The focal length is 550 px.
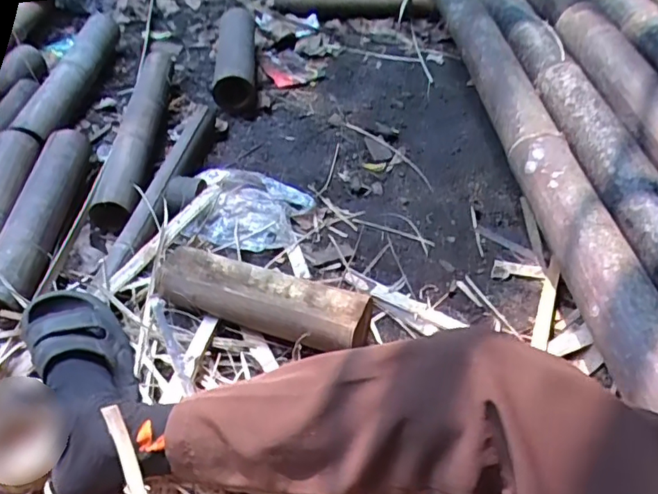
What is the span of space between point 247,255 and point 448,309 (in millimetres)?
317

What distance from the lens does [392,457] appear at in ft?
1.443

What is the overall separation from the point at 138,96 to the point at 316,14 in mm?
532

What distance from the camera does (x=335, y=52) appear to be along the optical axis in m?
1.371

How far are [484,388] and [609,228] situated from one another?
16.80 inches

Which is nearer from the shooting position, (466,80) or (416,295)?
(416,295)

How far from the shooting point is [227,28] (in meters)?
1.287

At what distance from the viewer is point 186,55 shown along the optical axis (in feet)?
4.272

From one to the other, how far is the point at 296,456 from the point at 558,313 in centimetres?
48.4

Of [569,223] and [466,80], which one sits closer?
[569,223]

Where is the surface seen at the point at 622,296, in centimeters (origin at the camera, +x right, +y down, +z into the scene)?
(33.9, 5.8, 63.9)

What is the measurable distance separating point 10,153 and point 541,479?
0.926 metres

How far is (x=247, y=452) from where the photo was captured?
0.495 meters

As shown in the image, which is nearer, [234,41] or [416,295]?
[416,295]

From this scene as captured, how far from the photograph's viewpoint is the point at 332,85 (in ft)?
3.990

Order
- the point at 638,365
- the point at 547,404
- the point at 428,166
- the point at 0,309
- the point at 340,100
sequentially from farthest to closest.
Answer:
the point at 340,100, the point at 428,166, the point at 0,309, the point at 638,365, the point at 547,404

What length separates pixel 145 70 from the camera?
3.657 feet

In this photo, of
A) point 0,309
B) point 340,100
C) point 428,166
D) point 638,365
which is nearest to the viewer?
point 638,365

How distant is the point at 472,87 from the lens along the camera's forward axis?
1181 mm

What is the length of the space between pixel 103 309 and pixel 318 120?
23.60 inches

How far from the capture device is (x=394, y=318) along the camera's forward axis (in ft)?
2.585

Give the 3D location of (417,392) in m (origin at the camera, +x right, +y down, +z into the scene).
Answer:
(0.069, 0.114, 0.430)

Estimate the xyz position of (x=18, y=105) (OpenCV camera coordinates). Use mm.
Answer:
(-579, -263, 1020)
